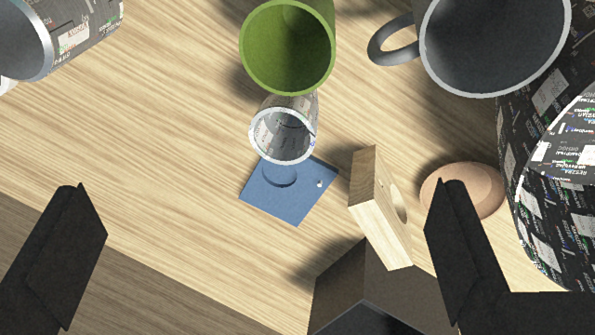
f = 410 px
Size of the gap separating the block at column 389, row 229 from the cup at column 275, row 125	6.2 cm
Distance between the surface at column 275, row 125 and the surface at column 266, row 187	11.5 cm
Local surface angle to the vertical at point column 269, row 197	90°
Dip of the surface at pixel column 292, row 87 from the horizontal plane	83°
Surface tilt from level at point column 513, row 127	86°
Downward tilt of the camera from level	52°
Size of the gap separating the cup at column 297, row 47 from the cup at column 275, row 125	1.4 cm
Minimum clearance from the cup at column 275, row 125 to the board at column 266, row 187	4.2 cm
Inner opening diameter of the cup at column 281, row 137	4.7 cm
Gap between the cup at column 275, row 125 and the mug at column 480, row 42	6.3 cm
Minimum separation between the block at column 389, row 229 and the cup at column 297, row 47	11.5 cm
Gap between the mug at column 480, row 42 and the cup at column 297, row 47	2.4 cm
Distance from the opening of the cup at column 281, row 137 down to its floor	8.5 cm
